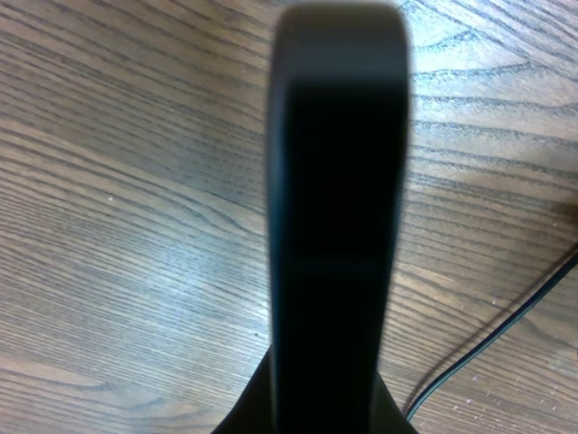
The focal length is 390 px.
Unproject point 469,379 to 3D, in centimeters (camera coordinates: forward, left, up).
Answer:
(26.6, -12.5, -11.3)

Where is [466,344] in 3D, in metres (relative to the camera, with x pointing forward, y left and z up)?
(0.252, -0.117, -0.084)

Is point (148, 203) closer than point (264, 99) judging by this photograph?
No

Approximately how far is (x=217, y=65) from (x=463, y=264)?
0.567 feet

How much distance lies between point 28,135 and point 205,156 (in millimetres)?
89

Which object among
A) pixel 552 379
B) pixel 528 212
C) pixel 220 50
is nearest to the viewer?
pixel 220 50

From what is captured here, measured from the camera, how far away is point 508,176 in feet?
0.664

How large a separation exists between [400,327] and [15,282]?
238 mm

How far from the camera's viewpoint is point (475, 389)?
27.1 cm

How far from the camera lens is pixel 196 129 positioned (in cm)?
19.5

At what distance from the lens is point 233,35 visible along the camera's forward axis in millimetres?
177

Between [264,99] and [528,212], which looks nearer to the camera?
[264,99]

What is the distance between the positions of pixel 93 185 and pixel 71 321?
0.099 m

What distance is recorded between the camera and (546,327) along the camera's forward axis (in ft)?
0.804

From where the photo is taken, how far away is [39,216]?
219 millimetres

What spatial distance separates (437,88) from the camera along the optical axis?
0.185m

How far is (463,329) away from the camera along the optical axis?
0.247 m

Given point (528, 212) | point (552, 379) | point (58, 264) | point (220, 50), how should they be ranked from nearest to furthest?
1. point (220, 50)
2. point (528, 212)
3. point (58, 264)
4. point (552, 379)

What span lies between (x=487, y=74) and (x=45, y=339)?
0.992 ft

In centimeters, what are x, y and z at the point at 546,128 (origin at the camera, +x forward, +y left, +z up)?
(19.1, -12.9, 4.4)

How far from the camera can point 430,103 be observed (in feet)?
0.615

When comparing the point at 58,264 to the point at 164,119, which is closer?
the point at 164,119

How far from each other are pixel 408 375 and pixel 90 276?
8.49 inches
